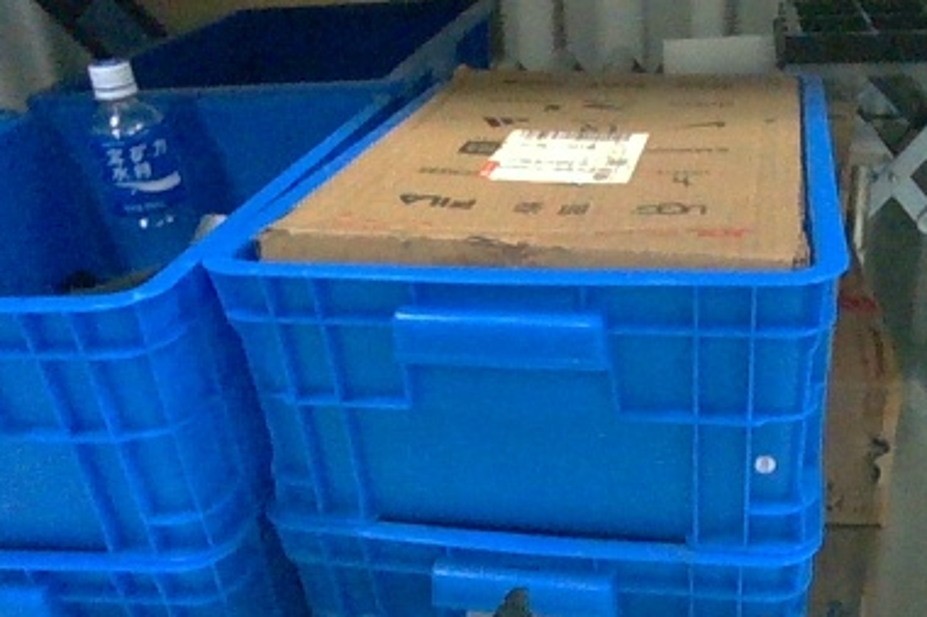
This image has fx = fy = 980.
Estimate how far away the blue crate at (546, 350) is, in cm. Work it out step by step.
Actual size ≈ 30.2 cm
Edge pixels: (259, 394), (836, 307)
Size in pixels = sqrt((836 - 259)^2 + (394 - 307)^2) = 584 px
Distance = focal length * actual size / size in pixels = 980 * 30.2 / 584 = 50.7 cm
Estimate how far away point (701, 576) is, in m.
0.532
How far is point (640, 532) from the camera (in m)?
0.533
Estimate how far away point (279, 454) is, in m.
0.545
